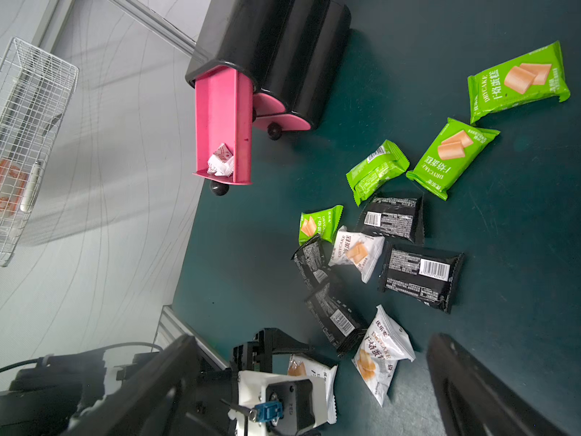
Q: Tell me the distance from the camera to the spot at 73,398. Answer in mm. Use a full sentence.
A: The spot at 73,398 has a depth from the camera of 207 mm.
Q: the spot at 283,309 further than 1000 mm from cam
True or false?
A: False.
Q: Distance of the spot at 33,296 from the lens (mm)? Use a full sentence.
A: The spot at 33,296 has a depth from the camera of 634 mm.
Q: i need the depth for the spot at 246,198
Answer in mm. Tell me briefly.
A: The spot at 246,198 sits 563 mm from the camera.
Q: Estimate the depth separation of the spot at 524,26 relative to the spot at 435,340. Answer in mm. Use a full sentence.
A: Subtracting the depth of the spot at 435,340 from that of the spot at 524,26 gives 154 mm.
